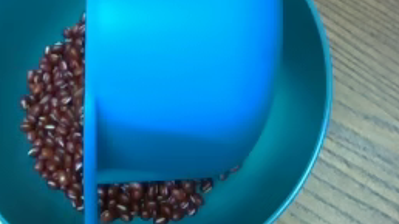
(1) The spot at pixel (70,177) vs the spot at pixel (330,218): is the first one farther from the camera? (yes/no)
Solution: no
(2) Let me know the depth of the spot at pixel (184,188). Spell it out.
Solution: two hundred sixty-five millimetres
(3) How far are the spot at pixel (352,200) and the spot at pixel (189,209) from each other? Spell it out.
Solution: ninety-eight millimetres
(4) Camera-to-spot at pixel (305,207) range? Spell it out.
Solution: three hundred three millimetres
(5) What's the z-distance of the spot at pixel (392,46) from the camera? Spell it out.
Solution: three hundred eighteen millimetres
